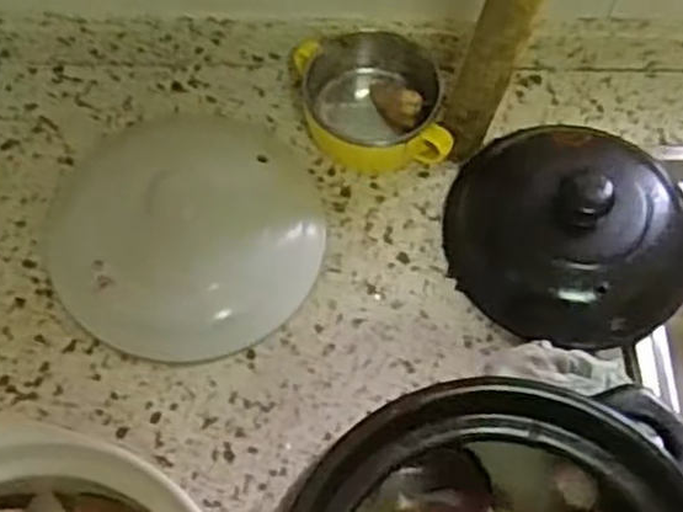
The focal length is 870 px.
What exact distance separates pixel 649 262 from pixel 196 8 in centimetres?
36.4

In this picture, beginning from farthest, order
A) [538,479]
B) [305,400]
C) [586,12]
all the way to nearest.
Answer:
[586,12]
[305,400]
[538,479]

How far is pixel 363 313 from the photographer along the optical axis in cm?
58.6

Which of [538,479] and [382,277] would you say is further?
[382,277]

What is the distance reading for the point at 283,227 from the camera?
592 millimetres

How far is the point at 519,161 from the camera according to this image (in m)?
0.60

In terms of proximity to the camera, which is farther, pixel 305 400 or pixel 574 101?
pixel 574 101

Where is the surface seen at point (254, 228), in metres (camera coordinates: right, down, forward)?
(-0.059, -0.019, 0.585)

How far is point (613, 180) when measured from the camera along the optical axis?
0.58 metres

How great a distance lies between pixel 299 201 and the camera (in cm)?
60.7

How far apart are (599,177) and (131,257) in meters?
0.31

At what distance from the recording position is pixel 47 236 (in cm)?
59.5

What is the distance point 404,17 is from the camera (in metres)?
0.64

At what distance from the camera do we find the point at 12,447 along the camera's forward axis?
0.44m

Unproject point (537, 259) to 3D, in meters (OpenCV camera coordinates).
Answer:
(0.134, 0.002, 0.596)

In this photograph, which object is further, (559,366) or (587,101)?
(587,101)

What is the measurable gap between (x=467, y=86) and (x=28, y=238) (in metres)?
0.31

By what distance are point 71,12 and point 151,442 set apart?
309 millimetres

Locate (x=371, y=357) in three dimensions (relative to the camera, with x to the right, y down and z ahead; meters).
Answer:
(0.019, 0.067, 0.573)

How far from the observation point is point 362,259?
0.60m

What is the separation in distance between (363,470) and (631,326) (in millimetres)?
280

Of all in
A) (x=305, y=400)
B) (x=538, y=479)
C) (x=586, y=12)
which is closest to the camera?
(x=538, y=479)

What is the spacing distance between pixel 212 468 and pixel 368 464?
6.98 inches
